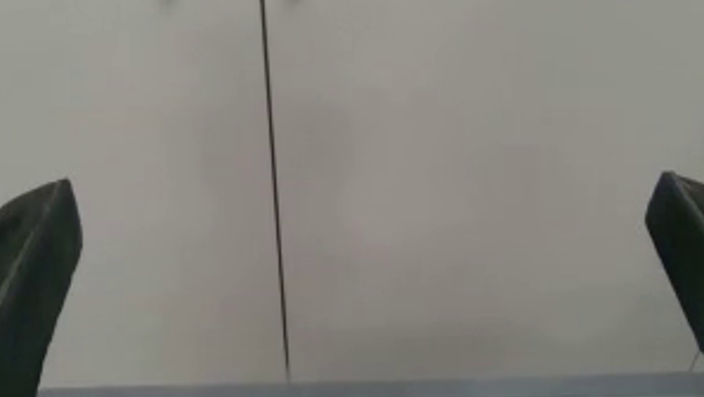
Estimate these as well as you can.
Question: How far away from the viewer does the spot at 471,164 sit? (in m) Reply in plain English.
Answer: From the lens, the spot at 471,164 is about 0.586 m away.

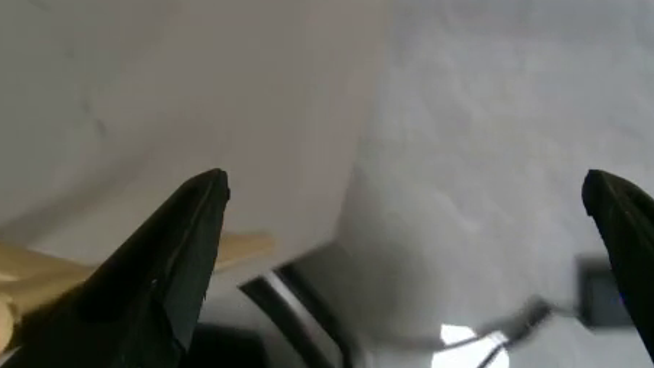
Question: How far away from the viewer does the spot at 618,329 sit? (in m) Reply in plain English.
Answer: From the lens, the spot at 618,329 is about 0.683 m away.

